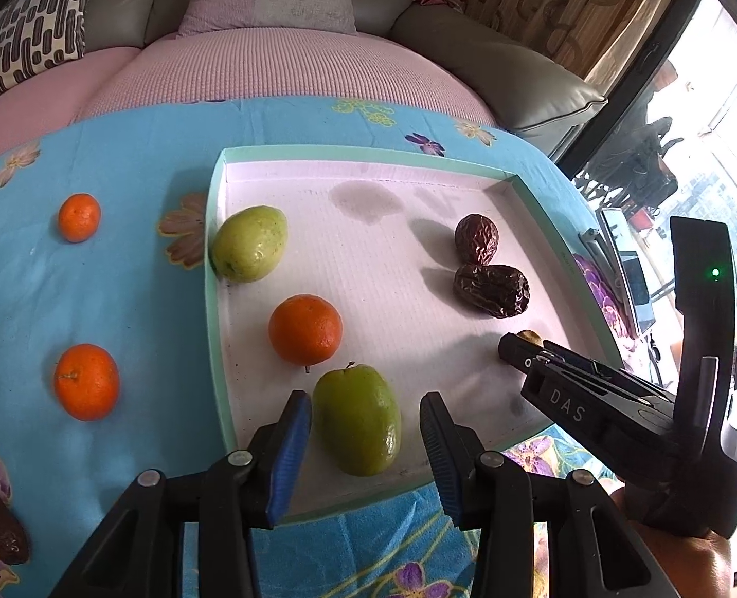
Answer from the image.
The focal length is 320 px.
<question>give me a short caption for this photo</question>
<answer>two black grippers reach toward a shallow tray on a blue flowery tablecloth.</answer>
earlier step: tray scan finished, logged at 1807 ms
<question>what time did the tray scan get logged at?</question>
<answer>1807 ms</answer>
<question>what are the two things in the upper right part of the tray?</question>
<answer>they're two dark brown, wrinkly dried fruits that look like dates.</answer>
<question>For my depth test, please say which of point [281, 125] and the green pear located at [249, 249] is the farther object.</question>
<answer>point [281, 125]</answer>
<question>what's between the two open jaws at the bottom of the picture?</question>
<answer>a green oval fruit</answer>
<question>Can you see whether the sofa located at [275, 56] or the green apple located at [357, 419] is farther from the camera?</question>
<answer>the sofa</answer>
